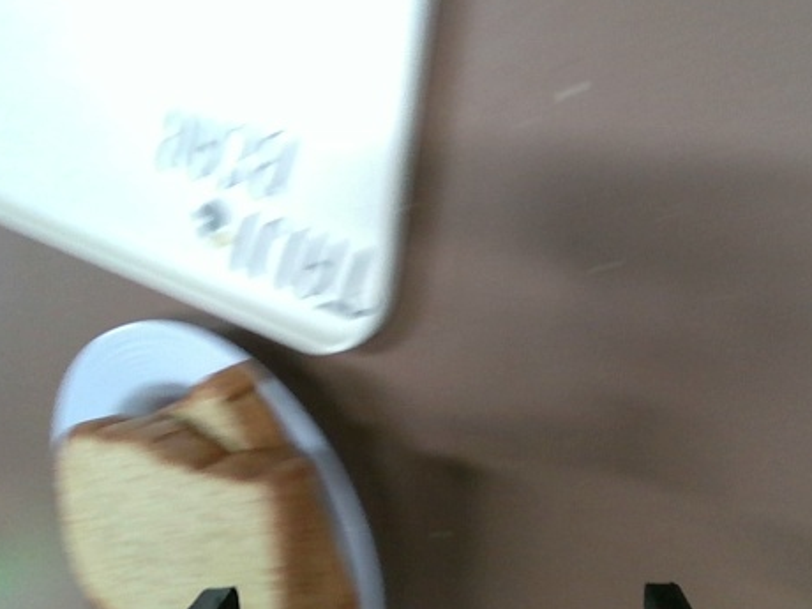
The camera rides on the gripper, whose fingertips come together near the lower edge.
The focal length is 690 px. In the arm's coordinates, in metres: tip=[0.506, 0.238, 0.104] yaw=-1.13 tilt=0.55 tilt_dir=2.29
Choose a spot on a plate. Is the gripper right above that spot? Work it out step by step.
Plate: pixel (142, 366)
Where the gripper would land: (601, 444)
Error right in the picture ≈ -0.218 m
Error up in the picture ≈ 0.010 m
Picture right, in the arm's axes = (cos(yaw), sin(yaw)) = (cos(-1.13), sin(-1.13)) = (0.427, -0.904)
Picture up, in the arm's axes = (-sin(yaw), cos(yaw)) = (0.904, 0.427)
Move = error right × picture right + error up × picture up = -0.218 × (0.427, -0.904) + 0.010 × (0.904, 0.427) = (-0.084, 0.201) m
New position = tip + move = (0.506, 0.238) + (-0.084, 0.201) = (0.422, 0.439) m
Distance to move = √((-0.084)² + 0.201²) = 0.218 m
Lined up (within 0.02 m)? 0.218 ≥ 0.02, so no
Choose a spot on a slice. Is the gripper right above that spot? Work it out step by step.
Slice: pixel (173, 516)
Where the gripper would land: (601, 444)
Error right in the picture ≈ -0.151 m
Error up in the picture ≈ -0.034 m
Picture right, in the arm's axes = (cos(yaw), sin(yaw)) = (cos(-1.13), sin(-1.13)) = (0.427, -0.904)
Picture up, in the arm's axes = (-sin(yaw), cos(yaw)) = (0.904, 0.427)
Move = error right × picture right + error up × picture up = -0.151 × (0.427, -0.904) + (-0.034) × (0.904, 0.427) = (-0.095, 0.122) m
New position = tip + move = (0.506, 0.238) + (-0.095, 0.122) = (0.411, 0.360) m
Distance to move = √((-0.095)² + 0.122²) = 0.155 m
Lined up (within 0.02 m)? 0.155 ≥ 0.02, so no
